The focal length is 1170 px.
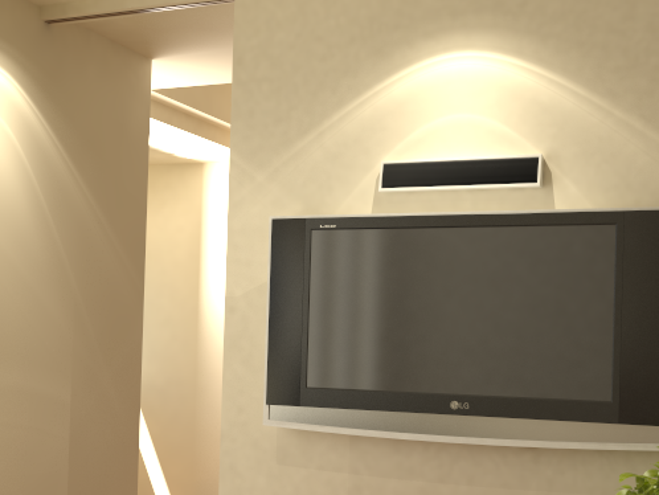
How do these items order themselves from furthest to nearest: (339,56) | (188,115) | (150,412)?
(150,412), (188,115), (339,56)

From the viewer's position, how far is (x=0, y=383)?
4.56 m

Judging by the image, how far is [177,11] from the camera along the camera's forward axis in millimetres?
4751

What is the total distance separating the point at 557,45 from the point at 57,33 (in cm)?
213

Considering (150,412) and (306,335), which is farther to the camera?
(150,412)

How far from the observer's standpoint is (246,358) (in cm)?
438

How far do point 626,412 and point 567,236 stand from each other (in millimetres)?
590

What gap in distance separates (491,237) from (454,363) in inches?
17.1

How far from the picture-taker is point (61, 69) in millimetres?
5008

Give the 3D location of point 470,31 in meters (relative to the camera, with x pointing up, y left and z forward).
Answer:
(0.74, -0.48, 4.20)

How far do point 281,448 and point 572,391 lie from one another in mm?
1092

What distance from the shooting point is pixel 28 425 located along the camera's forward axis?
4.73m

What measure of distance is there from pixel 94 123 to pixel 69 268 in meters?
0.68

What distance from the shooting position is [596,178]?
3.99 m

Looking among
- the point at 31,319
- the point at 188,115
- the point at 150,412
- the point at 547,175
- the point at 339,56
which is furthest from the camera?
the point at 150,412

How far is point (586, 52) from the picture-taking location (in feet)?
13.3

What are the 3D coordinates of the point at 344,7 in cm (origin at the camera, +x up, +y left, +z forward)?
(87, -5, 437)

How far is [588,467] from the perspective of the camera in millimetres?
3907

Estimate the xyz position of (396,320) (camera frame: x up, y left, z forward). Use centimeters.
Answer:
(-25, -23, 407)

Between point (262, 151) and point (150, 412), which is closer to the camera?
point (262, 151)

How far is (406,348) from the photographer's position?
4.05 m

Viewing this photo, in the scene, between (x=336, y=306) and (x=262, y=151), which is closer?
(x=336, y=306)

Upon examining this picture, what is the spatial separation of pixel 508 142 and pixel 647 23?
57 cm
